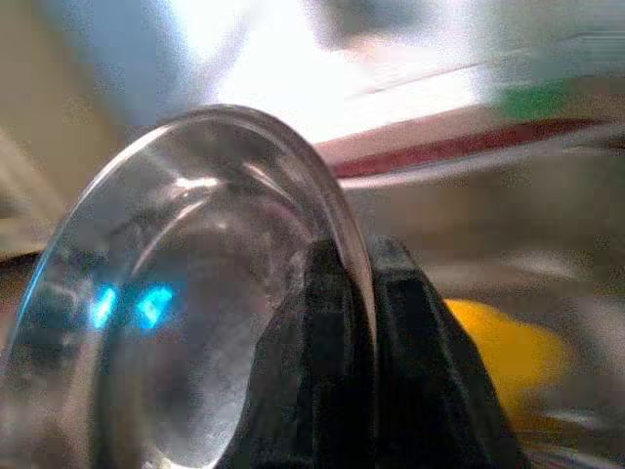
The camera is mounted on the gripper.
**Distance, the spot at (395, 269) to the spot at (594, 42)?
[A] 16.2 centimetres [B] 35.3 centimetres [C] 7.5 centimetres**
B

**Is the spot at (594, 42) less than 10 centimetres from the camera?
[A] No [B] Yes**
A

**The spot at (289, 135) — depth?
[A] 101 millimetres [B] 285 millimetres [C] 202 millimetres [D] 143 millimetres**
A

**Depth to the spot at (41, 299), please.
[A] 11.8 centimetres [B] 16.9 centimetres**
B

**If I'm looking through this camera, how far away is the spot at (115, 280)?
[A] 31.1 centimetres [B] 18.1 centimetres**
B

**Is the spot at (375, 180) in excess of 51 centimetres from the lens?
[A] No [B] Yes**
A

